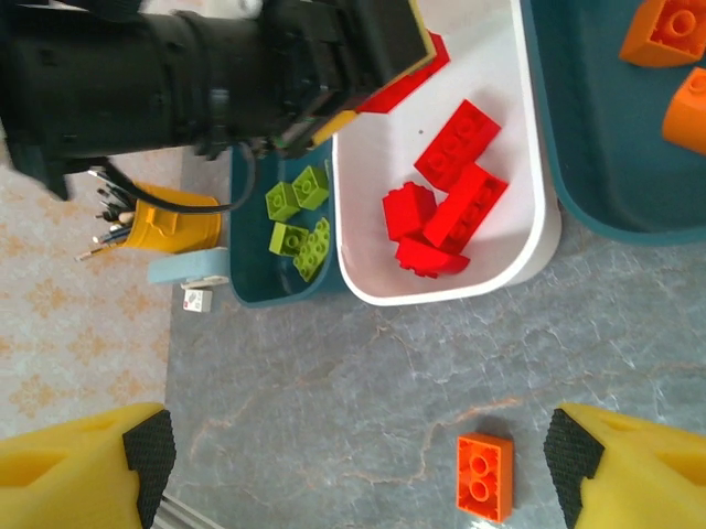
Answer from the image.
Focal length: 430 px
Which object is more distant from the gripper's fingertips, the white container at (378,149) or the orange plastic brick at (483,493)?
white container
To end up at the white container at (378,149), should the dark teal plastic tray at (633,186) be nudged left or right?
left
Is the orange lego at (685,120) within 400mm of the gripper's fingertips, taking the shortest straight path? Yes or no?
Yes
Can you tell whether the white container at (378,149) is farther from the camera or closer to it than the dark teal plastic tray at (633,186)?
farther
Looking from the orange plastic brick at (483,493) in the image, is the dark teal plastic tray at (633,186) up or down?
up
